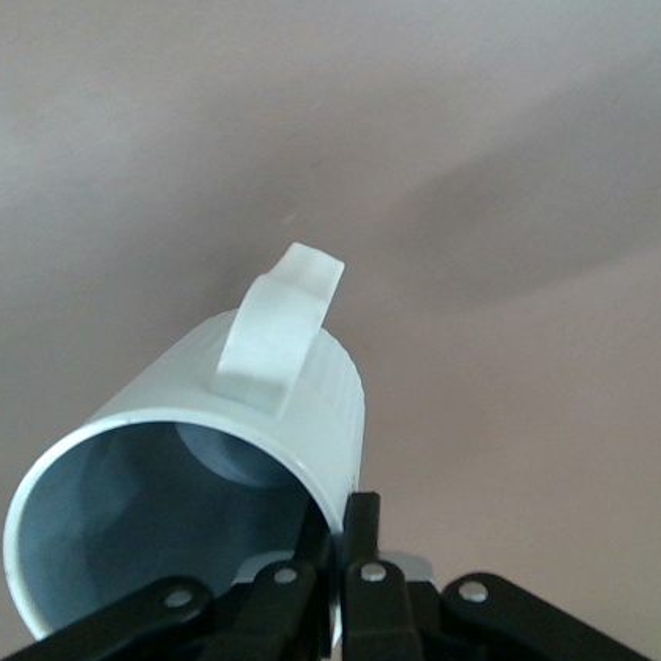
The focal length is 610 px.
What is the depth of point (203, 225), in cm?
34.1
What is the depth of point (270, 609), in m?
0.105
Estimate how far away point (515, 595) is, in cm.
10.8
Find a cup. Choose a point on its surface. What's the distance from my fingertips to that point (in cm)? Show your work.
Where the fingertips would meet: at (345, 522), depth ≈ 16.4 cm
Cup: at (190, 478), depth ≈ 20.8 cm
Ahead = object depth − fingertip depth = 20.8 − 16.4 = 4.4 cm
Right of the fingertips ≈ -5.6 cm
Down from the fingertips ≈ 0.1 cm
Total distance = √(ahead² + right² + down²) = √(4.4² + (-5.6)² + 0.1²) = 7.1 cm
